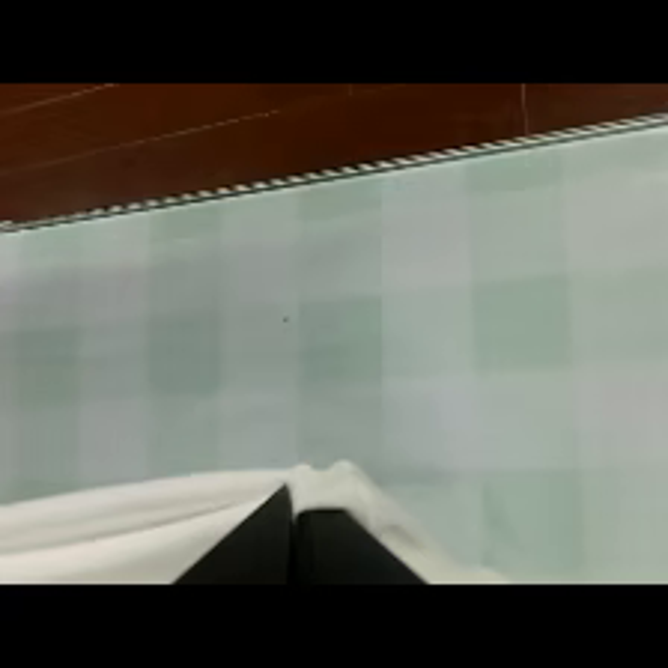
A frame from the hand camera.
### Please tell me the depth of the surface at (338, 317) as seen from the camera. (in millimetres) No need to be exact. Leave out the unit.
324

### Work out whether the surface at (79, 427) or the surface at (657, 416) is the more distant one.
surface at (79, 427)

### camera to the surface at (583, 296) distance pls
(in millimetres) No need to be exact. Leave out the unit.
293

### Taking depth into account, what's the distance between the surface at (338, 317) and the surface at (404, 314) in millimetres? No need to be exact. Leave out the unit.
31

